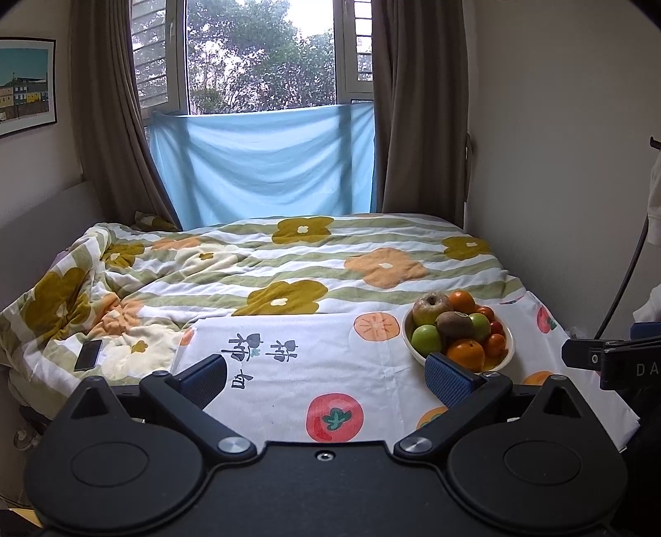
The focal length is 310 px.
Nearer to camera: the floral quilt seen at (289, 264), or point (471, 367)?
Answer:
point (471, 367)
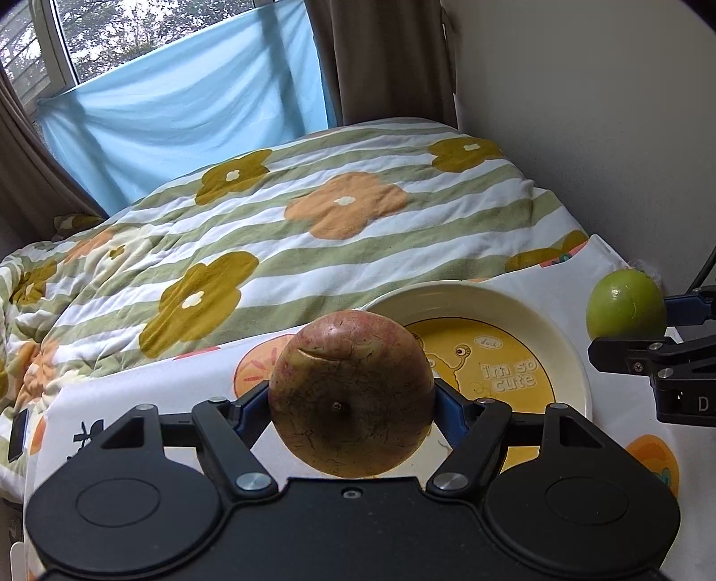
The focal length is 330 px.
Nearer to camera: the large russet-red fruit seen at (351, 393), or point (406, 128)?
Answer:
large russet-red fruit seen at (351, 393)
